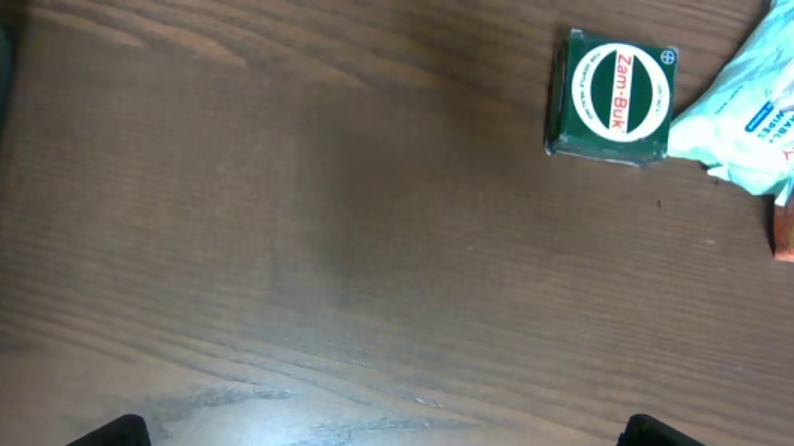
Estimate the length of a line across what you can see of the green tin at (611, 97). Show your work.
True size ~ 6.4 cm
Endpoints: (604, 157), (619, 41)
Size in pixels = sqrt((619 - 604)**2 + (157 - 41)**2) = 117 px
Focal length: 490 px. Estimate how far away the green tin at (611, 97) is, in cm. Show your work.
Depth = focal length * true size / size in pixels = 490 * 6.4 / 117 = 26.8 cm
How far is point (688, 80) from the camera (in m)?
0.29
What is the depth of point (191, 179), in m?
0.28
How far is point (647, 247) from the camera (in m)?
0.29
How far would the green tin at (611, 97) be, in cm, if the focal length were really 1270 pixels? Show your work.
Depth = focal length * true size / size in pixels = 1270 * 6.4 / 117 = 69.5 cm
